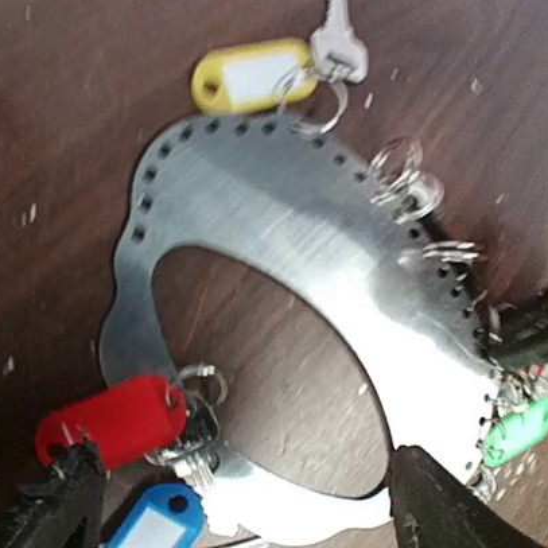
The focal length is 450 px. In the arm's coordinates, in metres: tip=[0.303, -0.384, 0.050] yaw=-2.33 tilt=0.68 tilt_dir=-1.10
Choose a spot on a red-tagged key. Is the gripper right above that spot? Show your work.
Red-tagged key: at (135, 419)
Going straight down, the gripper lands at: (212, 431)
Gap right in the image ≈ -0.024 m
Gap up in the image ≈ 0.006 m
Image right, in the arm's axes = (cos(yaw), sin(yaw)) = (cos(-2.33), sin(-2.33)) = (-0.688, -0.725)
Image up, in the arm's axes = (-sin(yaw), cos(yaw)) = (0.725, -0.688)
Move = gap right × image right + gap up × image up = -0.024 × (-0.688, -0.725) + 0.006 × (0.725, -0.688) = (0.021, 0.013) m
New position = tip + move = (0.303, -0.384) + (0.021, 0.013) = (0.324, -0.371) m
Length of the move = √(0.021² + 0.013²) = 0.025 m
Lined up (within 0.02 m)? 0.025 ≥ 0.02, so no
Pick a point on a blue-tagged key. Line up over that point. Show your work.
Blue-tagged key: at (167, 520)
Going straight down, the gripper lands at: (212, 431)
Gap right in the image ≈ -0.016 m
Gap up in the image ≈ -0.027 m
Image right, in the arm's axes = (cos(yaw), sin(yaw)) = (cos(-2.33), sin(-2.33)) = (-0.688, -0.725)
Image up, in the arm's axes = (-sin(yaw), cos(yaw)) = (0.725, -0.688)
Move = gap right × image right + gap up × image up = -0.016 × (-0.688, -0.725) + (-0.027) × (0.725, -0.688) = (-0.009, 0.030) m
New position = tip + move = (0.303, -0.384) + (-0.009, 0.030) = (0.294, -0.354) m
Length of the move = √((-0.009)² + 0.030²) = 0.031 m
Lined up before moving (within 0.02 m)? 0.031 ≥ 0.02, so no
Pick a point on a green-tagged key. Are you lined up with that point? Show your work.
Green-tagged key: at (523, 430)
Going straight down, the gripper lands at: (212, 431)
Gap right in the image ≈ 0.136 m
Gap up in the image ≈ -0.017 m
Image right, in the arm's axes = (cos(yaw), sin(yaw)) = (cos(-2.33), sin(-2.33)) = (-0.688, -0.725)
Image up, in the arm's axes = (-sin(yaw), cos(yaw)) = (0.725, -0.688)
Move = gap right × image right + gap up × image up = 0.136 × (-0.688, -0.725) + (-0.017) × (0.725, -0.688) = (-0.106, -0.087) m
New position = tip + move = (0.303, -0.384) + (-0.106, -0.087) = (0.197, -0.471) m
Length of the move = √((-0.106)² + (-0.087)²) = 0.137 m
Lined up (within 0.02 m)? 0.137 ≥ 0.02, so no
